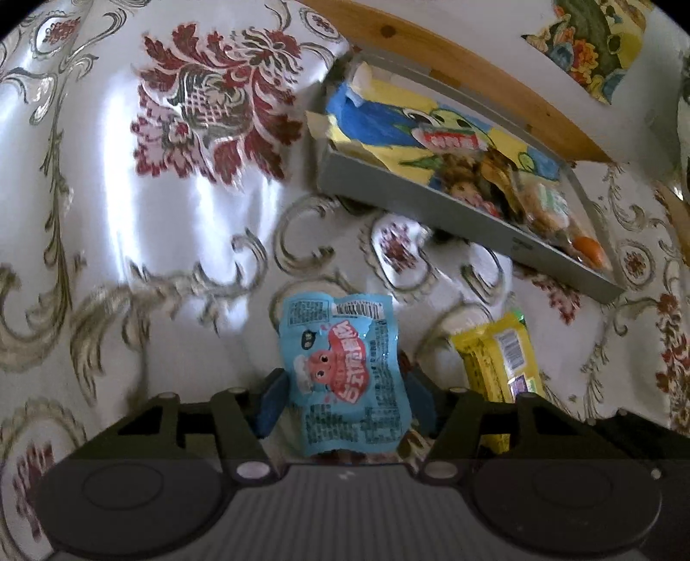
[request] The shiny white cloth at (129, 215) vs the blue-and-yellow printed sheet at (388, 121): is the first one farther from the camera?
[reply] No
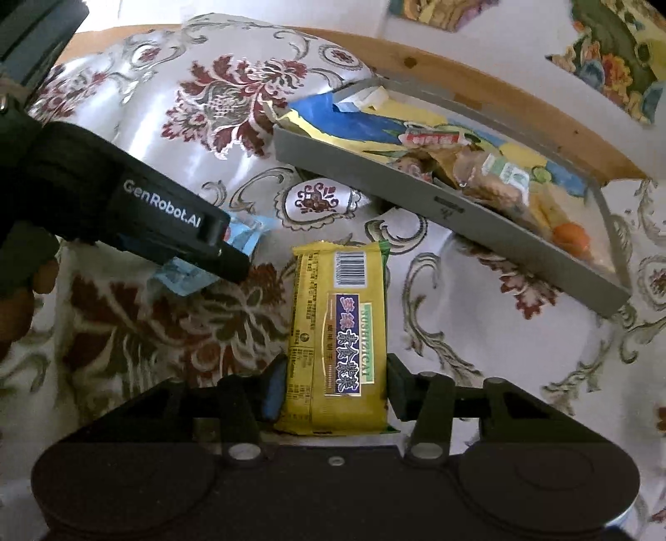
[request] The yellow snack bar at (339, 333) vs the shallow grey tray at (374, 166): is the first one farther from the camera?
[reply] No
